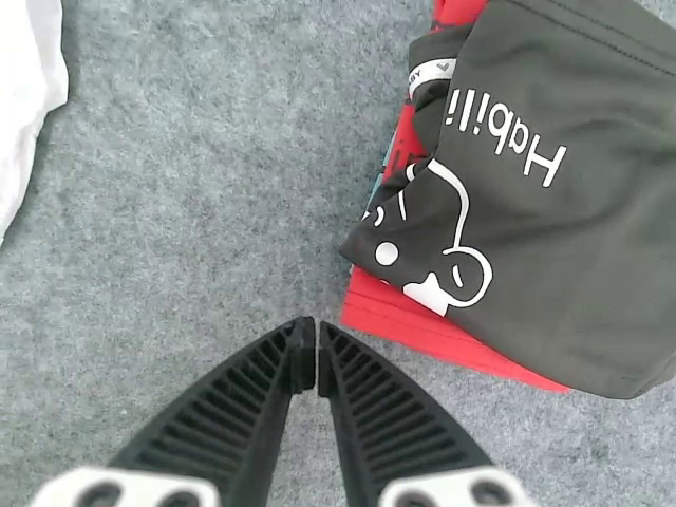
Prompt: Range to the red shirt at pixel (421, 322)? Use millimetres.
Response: 224

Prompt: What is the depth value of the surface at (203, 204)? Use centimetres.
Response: 23.9

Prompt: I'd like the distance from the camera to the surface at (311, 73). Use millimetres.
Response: 249

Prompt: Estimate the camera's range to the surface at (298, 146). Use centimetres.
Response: 25.0

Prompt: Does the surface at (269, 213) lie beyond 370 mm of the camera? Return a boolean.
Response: false

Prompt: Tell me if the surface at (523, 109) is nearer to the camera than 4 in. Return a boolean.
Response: false

